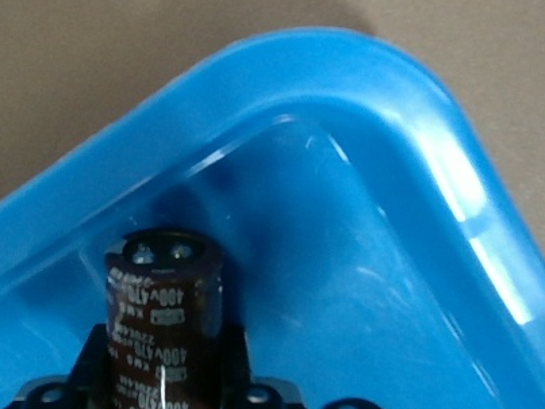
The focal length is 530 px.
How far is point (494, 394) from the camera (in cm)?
15.1
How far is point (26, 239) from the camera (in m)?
0.119
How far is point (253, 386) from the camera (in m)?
0.122
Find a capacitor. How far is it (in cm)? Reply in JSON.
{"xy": [161, 360], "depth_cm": 12.6}
